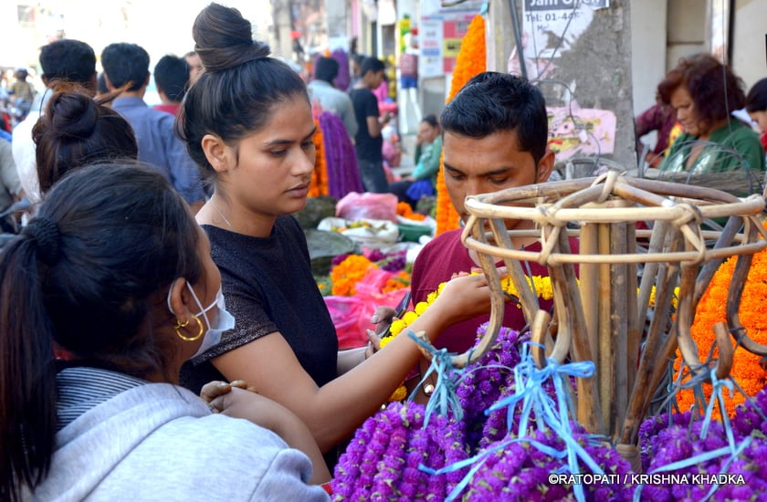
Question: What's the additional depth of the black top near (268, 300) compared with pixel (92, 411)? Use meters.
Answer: The black top near (268, 300) is 0.46 m farther back.

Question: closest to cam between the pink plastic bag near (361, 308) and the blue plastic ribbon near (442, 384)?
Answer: That's the blue plastic ribbon.

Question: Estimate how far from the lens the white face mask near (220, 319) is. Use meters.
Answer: About 2.01 m from the camera.

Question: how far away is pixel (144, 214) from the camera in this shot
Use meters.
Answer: Pixel (144, 214) sits about 1.84 m away.

